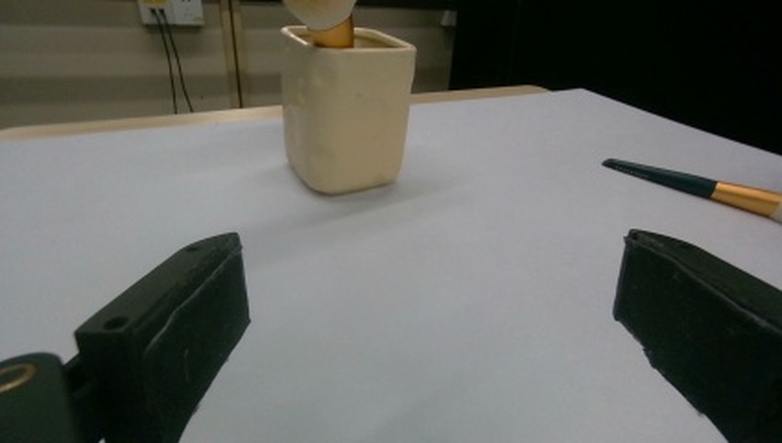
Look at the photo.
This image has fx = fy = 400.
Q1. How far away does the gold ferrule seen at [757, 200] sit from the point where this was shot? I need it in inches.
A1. 13.9 in.

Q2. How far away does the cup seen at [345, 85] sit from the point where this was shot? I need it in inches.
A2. 10.3 in.

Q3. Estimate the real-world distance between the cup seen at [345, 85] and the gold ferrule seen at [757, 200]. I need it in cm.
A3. 37.2 cm.

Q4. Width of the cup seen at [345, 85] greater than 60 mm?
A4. Yes.

